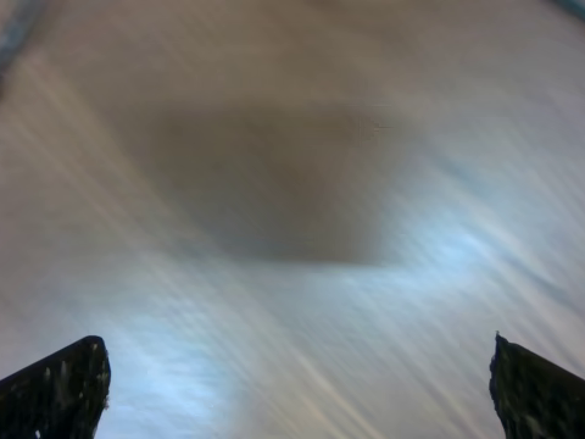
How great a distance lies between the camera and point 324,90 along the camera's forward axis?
0.620ft

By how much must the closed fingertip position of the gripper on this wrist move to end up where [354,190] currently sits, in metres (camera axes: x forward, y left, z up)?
(0.101, -0.029, 0.048)

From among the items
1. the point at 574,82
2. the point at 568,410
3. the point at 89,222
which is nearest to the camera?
the point at 568,410

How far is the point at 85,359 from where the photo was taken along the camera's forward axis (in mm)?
87

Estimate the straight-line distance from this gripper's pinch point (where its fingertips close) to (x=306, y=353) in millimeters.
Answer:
124

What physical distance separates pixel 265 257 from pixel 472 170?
4.41 inches

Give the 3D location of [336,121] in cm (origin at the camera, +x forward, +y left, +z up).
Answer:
(19.1, -2.2, 4.7)

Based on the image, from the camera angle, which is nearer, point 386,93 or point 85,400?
point 85,400

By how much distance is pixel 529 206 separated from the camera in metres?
0.19

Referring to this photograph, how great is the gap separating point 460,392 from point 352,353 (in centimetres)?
6.3

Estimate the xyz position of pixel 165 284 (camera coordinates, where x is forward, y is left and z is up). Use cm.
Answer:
(21.1, 6.7, -3.4)

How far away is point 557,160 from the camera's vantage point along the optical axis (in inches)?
7.35

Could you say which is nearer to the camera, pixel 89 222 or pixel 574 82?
pixel 574 82

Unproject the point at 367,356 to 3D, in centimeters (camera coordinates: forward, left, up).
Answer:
(21.1, -4.0, -7.4)

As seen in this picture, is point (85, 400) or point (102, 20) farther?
point (102, 20)

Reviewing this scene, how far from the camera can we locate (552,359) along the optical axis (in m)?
0.20

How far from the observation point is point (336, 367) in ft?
0.70

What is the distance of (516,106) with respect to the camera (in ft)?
0.60

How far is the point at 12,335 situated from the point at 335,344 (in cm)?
17.9

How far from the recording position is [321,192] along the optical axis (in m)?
0.20

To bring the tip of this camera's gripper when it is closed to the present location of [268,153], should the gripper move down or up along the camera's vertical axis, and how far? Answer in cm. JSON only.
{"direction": "up", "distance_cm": 6.7}

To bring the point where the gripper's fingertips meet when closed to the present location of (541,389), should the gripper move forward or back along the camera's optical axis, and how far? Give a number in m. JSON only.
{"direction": "back", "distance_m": 0.020}

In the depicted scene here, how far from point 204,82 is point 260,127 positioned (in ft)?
0.11

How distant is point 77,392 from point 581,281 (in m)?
0.22

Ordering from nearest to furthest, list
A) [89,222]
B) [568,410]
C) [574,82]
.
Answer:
[568,410] < [574,82] < [89,222]

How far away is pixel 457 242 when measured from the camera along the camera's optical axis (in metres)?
0.20

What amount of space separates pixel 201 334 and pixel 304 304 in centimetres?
5.8
